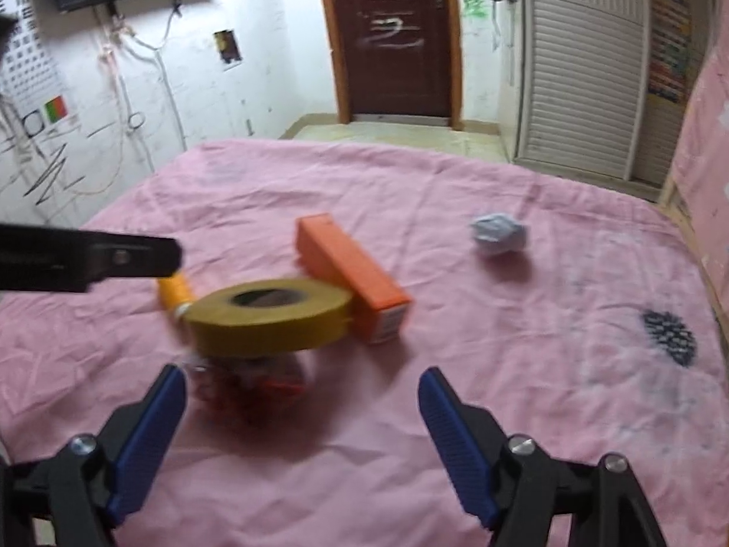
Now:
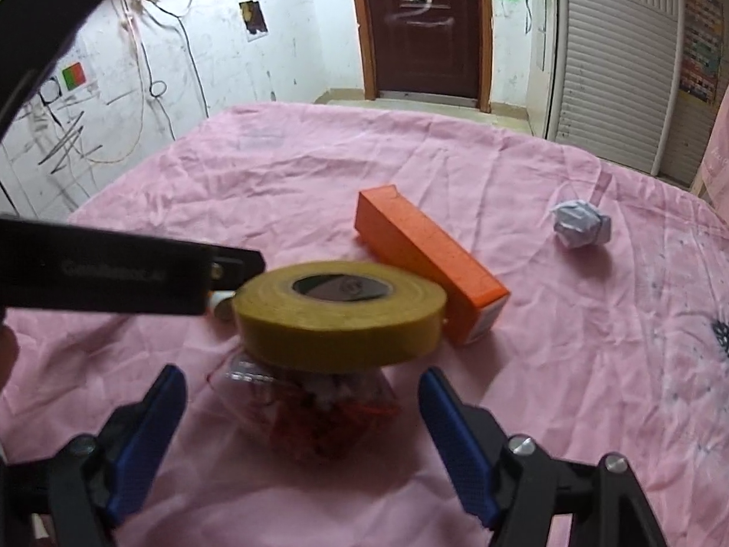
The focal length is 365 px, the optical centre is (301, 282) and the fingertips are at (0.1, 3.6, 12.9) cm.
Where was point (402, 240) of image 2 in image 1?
[326, 259]
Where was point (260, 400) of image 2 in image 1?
[204, 383]
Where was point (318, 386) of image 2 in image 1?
[241, 369]
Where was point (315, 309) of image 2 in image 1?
[242, 314]
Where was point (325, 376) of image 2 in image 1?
[243, 360]
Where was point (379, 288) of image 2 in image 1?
[299, 297]
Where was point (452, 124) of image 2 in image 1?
[393, 152]
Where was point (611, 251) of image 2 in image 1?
[533, 256]
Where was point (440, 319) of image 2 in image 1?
[341, 319]
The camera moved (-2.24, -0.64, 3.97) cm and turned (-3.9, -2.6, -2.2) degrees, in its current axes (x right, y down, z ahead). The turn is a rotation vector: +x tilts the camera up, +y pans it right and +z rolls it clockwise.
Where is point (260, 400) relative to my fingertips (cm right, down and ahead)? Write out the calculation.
Same point in image 1: (204, 383)
Lens distortion: small
Without the rotation = (204, 383) rotated by (3.9, 2.6, 2.2) degrees = (220, 352)
Parallax in y = 352 − 400 = -48 px
Pixels from centre = 352 − 282 = 70 px
Depth = (focal length × move down − pixels from centre × move ahead) / parallax = (365 × (-0.64) − 70 × 3.97) / (-48) = (-233.6 − 277.9) / (-48) = -511.5 / (-48) = 10.7 cm
Right of the camera ≈ -1.3 cm
Down from the camera ≈ 3.6 cm
From the fingertips = (right, down, depth) − fingertips = (-1.3, 3.6, 10.7) − (0.1, 3.6, 12.9) = (-1.4, 0.0, -2.2) cm
Is that point where the fingertips would close? yes
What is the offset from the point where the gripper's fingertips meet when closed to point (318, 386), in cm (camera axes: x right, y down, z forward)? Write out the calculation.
Same point in image 1: (241, 369)
Lens distortion: small
Without the rotation = (241, 369) rotated by (3.9, 2.6, 2.2) degrees = (256, 341)
Parallax in x = 256 − 318 = -62 px
Pixels from centre = 256 − 301 = -45 px
Depth = (focal length × move right − pixels from centre × move ahead) / parallax = (365 × (-2.24) − (-45) × 3.97) / (-62) = (-817.6 − (-178.65)) / (-62) = -638.95 / (-62) = 10.3 cm
Right of the camera = (x − centre x) × depth / focal length = (318 − 301) × 10.3 / 365 = 0.5 cm
Down from the camera = (y − centre y) × depth / focal length = (386 − 282) × 10.3 / 365 = 2.9 cm
From the fingertips = (right, down, depth) − fingertips = (0.5, 2.9, 10.3) − (0.1, 3.6, 12.9) = (0.4, -0.7, -2.6) cm
Is that point where the fingertips would close? maybe
